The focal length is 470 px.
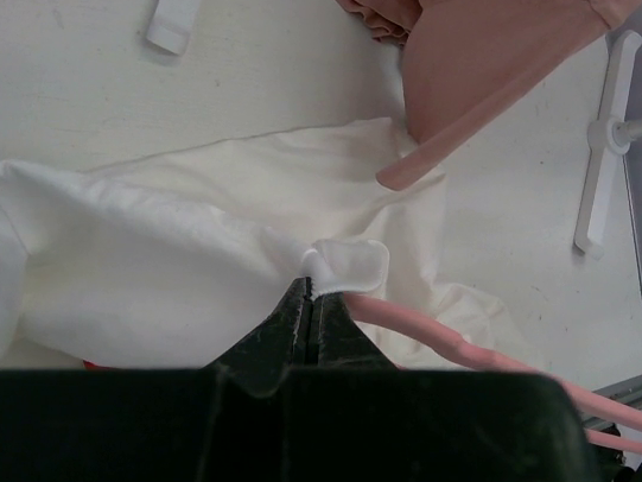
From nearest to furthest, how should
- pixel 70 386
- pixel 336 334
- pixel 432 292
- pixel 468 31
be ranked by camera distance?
pixel 70 386, pixel 336 334, pixel 468 31, pixel 432 292

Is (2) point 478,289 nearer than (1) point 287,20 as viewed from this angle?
No

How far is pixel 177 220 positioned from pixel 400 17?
0.340 metres

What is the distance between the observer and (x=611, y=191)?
652 millimetres

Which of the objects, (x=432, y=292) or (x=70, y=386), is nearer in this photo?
(x=70, y=386)

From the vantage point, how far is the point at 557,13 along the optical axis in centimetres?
26.3

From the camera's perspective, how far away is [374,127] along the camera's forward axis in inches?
18.17

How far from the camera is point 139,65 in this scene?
36.6 centimetres

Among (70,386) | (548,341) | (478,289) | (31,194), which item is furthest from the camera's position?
(548,341)

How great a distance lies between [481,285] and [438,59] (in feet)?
0.833

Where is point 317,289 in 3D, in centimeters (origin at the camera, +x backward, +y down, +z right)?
(-13.6, 1.4, -0.1)

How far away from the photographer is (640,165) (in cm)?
72.0

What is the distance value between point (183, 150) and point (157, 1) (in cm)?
12.2

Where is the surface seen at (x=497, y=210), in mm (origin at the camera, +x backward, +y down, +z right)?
(-539, -35, 208)

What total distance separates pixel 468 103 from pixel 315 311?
0.276 metres

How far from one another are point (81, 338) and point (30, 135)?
150 millimetres

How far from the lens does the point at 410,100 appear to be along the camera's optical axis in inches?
17.69

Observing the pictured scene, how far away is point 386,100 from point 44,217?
0.336m

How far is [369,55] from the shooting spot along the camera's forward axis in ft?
1.548

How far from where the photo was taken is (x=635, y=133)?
60.5cm

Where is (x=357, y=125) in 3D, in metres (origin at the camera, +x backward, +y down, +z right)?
(-0.453, -0.113, 0.036)

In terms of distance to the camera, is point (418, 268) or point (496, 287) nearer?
point (418, 268)

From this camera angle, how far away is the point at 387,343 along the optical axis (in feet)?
1.255
